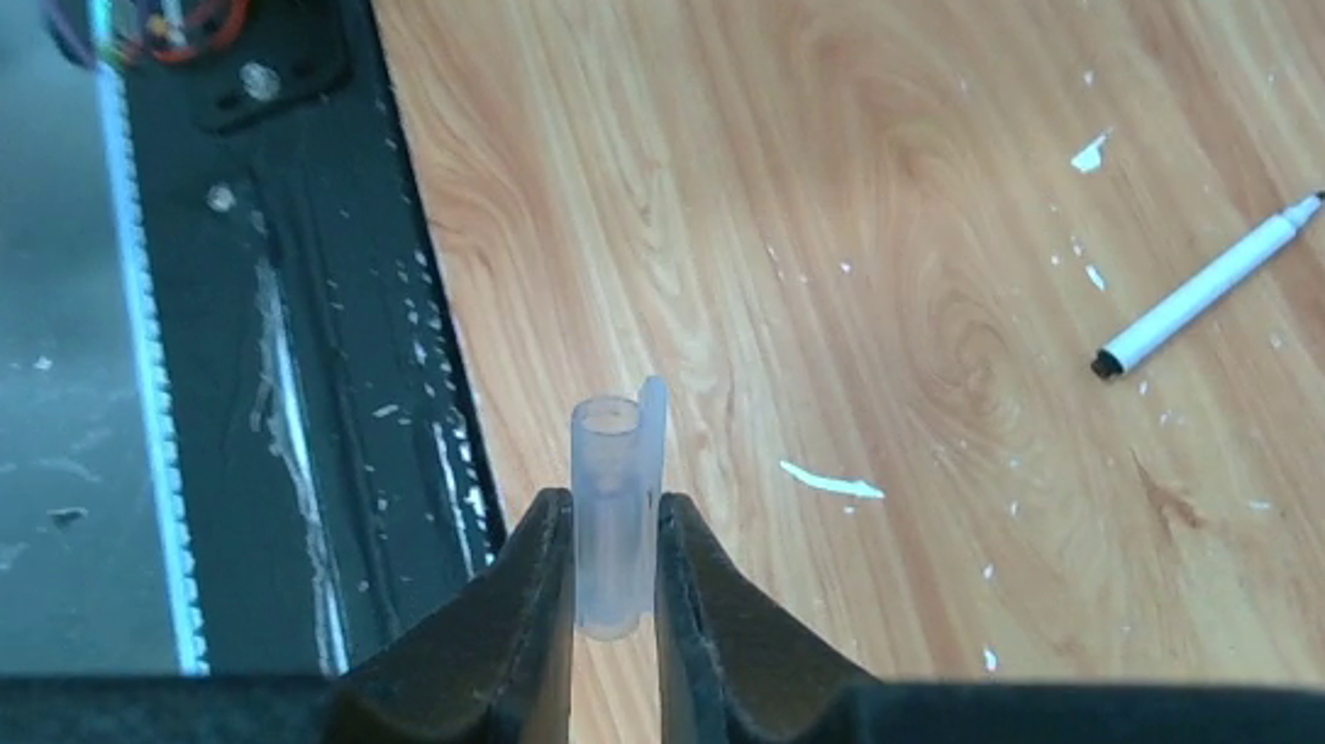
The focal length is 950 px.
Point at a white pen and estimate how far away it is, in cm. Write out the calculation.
Location: (1243, 259)
Opposite edges: (1096, 375), (1323, 193)
Apparent size = sqrt((1323 - 1096)**2 + (375 - 193)**2) = 291 px
True size ~ 8.7 cm
Distance = focal length * true size / apparent size = 950 * 8.7 / 291 = 28.4 cm
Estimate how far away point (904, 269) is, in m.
0.32
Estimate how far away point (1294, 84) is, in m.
0.30
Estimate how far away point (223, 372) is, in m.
0.37
